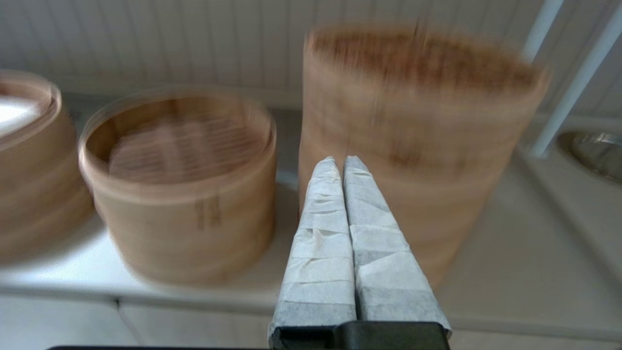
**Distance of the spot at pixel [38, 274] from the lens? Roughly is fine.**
471 mm

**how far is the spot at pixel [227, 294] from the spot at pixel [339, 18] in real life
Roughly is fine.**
619 mm

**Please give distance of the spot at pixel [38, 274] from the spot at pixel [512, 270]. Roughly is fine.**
767 mm

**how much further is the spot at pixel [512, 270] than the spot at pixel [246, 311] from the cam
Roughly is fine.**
86 mm

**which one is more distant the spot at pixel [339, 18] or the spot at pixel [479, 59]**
the spot at pixel [339, 18]

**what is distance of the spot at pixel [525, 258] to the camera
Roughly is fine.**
560 mm

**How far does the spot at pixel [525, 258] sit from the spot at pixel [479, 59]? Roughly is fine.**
373 mm

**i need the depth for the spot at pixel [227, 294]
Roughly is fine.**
469 mm

